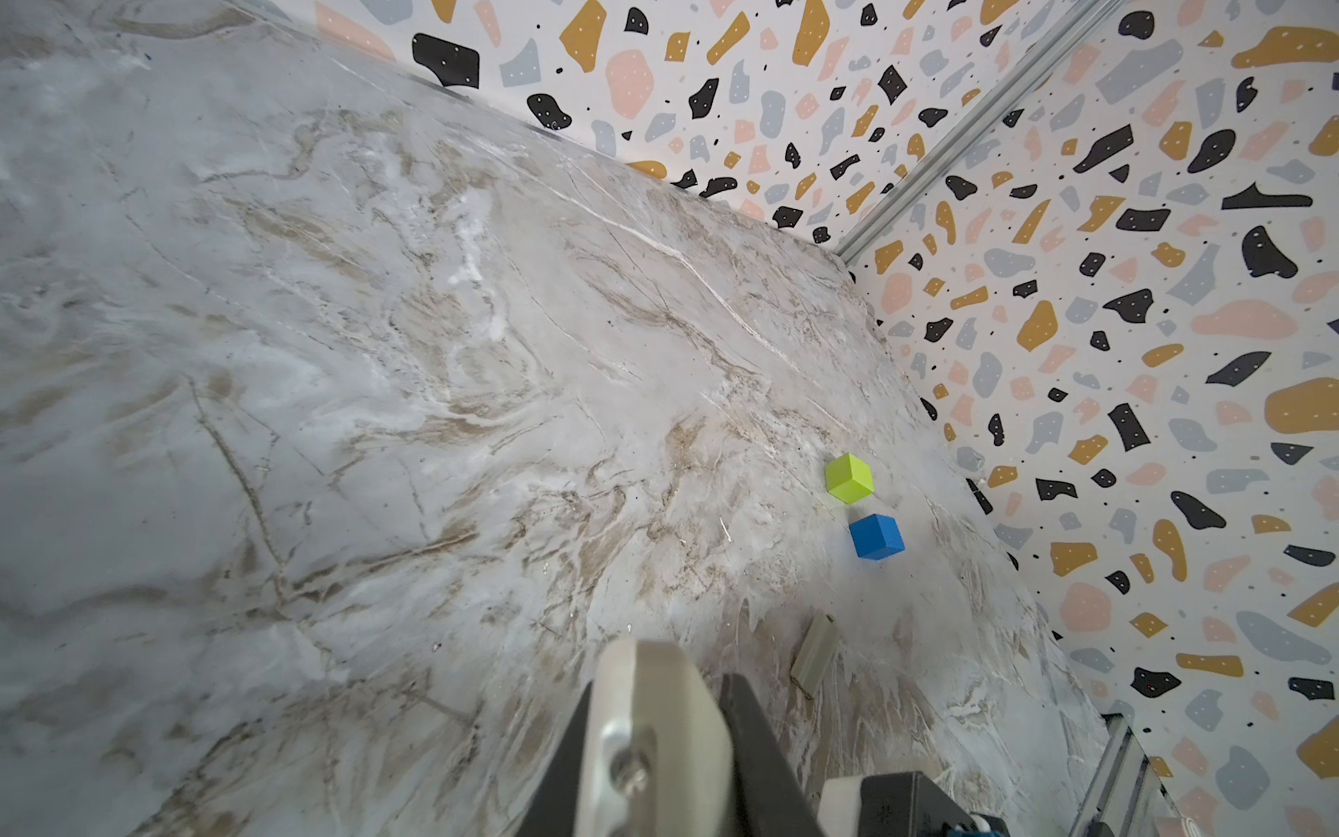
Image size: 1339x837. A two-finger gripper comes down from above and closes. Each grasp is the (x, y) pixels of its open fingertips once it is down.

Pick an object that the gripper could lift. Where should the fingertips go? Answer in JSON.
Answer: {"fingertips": [[857, 508], [882, 573]]}

